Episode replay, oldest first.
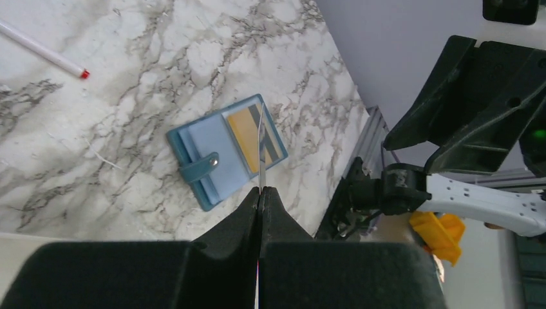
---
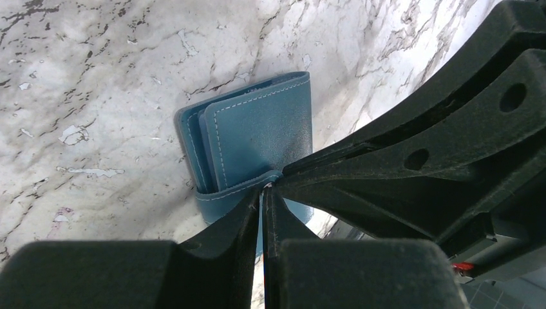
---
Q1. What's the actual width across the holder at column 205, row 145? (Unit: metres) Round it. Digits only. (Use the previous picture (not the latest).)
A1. 0.10

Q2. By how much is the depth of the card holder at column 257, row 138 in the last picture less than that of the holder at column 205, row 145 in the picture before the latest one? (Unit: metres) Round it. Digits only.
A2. 0.19

